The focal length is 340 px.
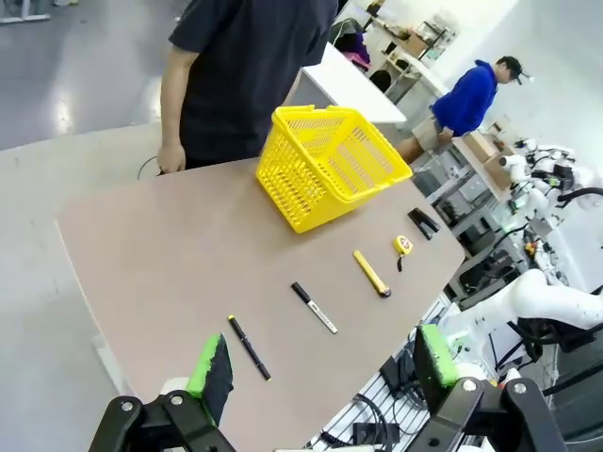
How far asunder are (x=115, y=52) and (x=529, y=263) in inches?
143.09

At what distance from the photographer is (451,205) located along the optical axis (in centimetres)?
331.1

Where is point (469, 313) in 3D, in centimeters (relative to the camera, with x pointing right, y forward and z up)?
(58.3, 105.4, -28.9)

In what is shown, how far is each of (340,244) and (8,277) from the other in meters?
1.32

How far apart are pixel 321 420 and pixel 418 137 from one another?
2.70 meters

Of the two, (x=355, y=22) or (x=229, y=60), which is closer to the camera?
(x=229, y=60)

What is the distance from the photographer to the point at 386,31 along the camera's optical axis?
3592 millimetres

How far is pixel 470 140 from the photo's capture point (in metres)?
2.41

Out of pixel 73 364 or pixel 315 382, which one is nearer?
pixel 315 382

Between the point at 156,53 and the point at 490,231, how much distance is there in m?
3.27

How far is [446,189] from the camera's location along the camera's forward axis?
7.909 ft

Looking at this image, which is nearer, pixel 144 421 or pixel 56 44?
pixel 144 421

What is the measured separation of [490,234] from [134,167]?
2.77 meters

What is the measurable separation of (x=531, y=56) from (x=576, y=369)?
3557 mm

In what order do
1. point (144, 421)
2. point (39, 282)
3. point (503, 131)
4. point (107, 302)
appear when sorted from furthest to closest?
point (503, 131) > point (39, 282) > point (107, 302) > point (144, 421)

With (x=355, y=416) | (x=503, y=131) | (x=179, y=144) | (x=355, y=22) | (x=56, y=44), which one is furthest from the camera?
(x=355, y=22)

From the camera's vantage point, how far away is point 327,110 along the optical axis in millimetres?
823

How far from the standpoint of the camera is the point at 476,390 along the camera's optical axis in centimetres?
8.5

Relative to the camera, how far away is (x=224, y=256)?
0.65 m

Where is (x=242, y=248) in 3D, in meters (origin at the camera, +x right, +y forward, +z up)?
(-0.117, 0.685, -0.038)

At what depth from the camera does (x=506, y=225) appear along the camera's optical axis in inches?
87.92

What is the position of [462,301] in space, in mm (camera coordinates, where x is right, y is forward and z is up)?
(1326, 2544, -596)

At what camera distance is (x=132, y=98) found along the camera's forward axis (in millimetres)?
2007
